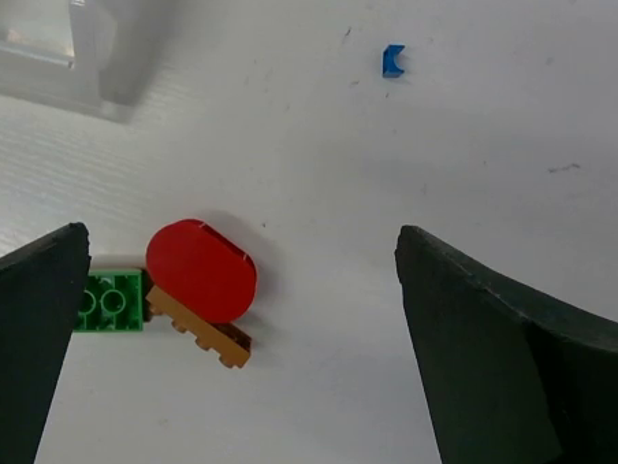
right or left: gripper position relative to the green brick at pixel column 114, row 301 in the photo?
A. right
B. left
A.
To back the gripper away from the orange brick at pixel column 200, row 334 along the image's horizontal axis, should it move left or right?
A. left
B. right
B.
Determine whether a 3 cm forward translation of the gripper leaves the fingertips short of the point level with the green brick at pixel column 114, row 301.
A. Yes
B. No
A.
